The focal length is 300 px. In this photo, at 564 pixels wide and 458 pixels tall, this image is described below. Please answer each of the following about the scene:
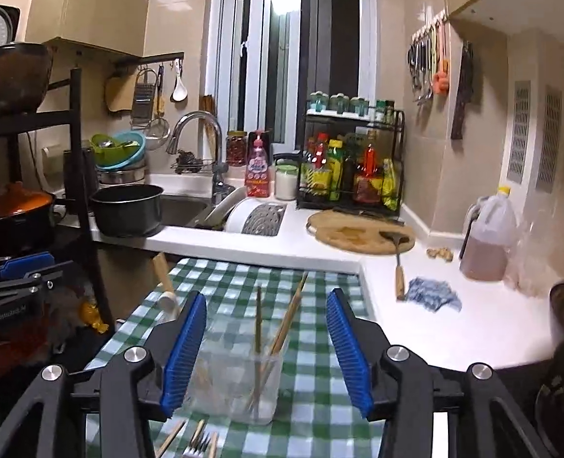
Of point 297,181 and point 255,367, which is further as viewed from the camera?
point 297,181

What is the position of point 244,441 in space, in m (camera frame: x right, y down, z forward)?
(-0.045, 0.280, 0.315)

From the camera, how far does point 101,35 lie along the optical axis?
0.799m

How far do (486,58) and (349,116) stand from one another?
0.549 meters

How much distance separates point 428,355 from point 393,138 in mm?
936

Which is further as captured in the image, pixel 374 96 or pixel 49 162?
pixel 374 96

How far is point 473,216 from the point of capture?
2.231 feet

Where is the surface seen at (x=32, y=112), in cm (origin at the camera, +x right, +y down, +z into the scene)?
(-63.5, -30.0, 51.3)

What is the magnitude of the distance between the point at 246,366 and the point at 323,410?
0.540ft

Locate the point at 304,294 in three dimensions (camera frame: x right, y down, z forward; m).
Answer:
(0.052, 0.150, 0.666)

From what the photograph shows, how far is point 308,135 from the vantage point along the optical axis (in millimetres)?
1122

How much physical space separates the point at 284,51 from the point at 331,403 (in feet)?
4.327

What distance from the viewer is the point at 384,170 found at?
3.483 feet

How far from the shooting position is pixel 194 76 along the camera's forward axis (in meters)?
1.147

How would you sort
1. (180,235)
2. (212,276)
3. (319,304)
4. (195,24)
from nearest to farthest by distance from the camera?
(319,304) → (212,276) → (180,235) → (195,24)

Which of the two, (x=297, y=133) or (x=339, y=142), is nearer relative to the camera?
(x=339, y=142)

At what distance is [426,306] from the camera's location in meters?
0.542

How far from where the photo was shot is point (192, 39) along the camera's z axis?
1.086m

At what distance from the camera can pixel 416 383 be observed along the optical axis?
0.066 m

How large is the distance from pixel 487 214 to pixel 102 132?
158.9 cm

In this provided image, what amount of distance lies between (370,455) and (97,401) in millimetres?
384

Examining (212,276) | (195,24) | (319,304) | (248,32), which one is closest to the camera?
(319,304)

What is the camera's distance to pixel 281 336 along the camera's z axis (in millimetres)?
293
